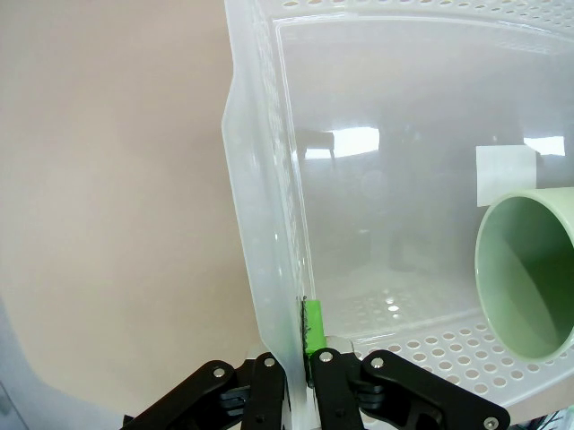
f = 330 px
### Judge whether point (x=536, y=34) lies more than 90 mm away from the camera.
Yes.

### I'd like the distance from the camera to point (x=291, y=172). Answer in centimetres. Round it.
20 cm.

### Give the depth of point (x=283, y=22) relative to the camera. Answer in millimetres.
179 mm.

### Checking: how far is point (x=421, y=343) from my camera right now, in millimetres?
206 mm.

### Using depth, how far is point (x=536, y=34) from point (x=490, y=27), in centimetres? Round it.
5 cm.

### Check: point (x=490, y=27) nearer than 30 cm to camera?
Yes.

